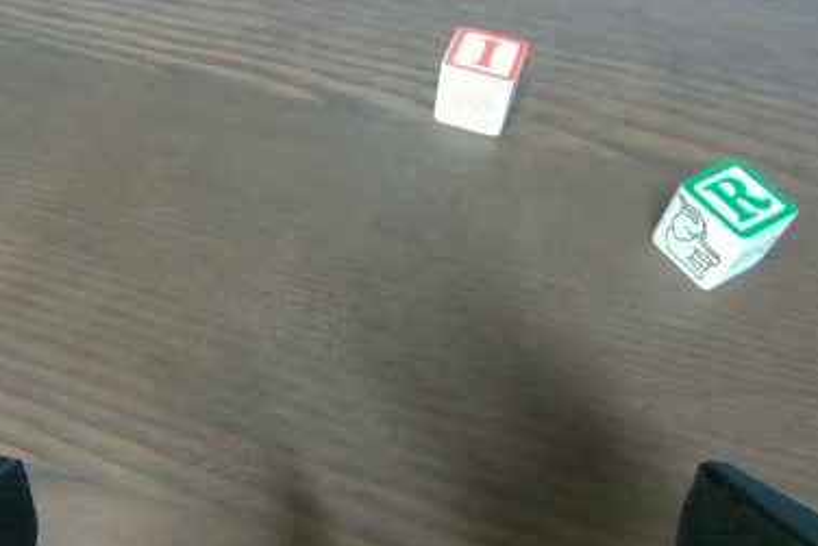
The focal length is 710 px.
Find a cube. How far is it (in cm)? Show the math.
Pixel: (729, 214)
Endpoints: (681, 268), (761, 176)
Apparent size = sqrt((761 - 681)^2 + (268 - 176)^2) = 122 px
True size: about 4.2 cm
Depth = focal length * true size / apparent size = 710 * 4.2 / 122 = 24.4 cm
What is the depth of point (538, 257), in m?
0.266
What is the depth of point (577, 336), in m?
0.245
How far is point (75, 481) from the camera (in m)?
0.210
